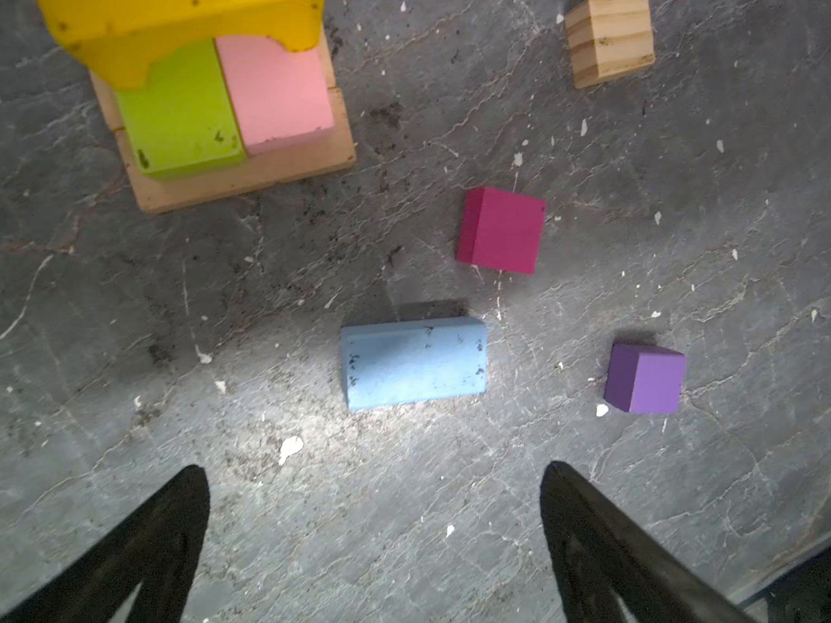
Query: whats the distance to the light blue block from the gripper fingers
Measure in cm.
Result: The fingertips are 6.0 cm from the light blue block.
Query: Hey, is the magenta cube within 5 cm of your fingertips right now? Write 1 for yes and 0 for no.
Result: 0
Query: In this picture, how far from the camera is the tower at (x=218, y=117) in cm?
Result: The tower sits about 10.7 cm away.
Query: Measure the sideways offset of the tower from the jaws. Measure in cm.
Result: 4.5 cm to the left or so.
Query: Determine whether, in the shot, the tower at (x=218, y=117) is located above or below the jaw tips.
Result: The tower at (x=218, y=117) appears above the jaw tips in the shot.
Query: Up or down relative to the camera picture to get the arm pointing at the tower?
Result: That's a move up.
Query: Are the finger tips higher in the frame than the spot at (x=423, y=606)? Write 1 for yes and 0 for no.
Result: 1.
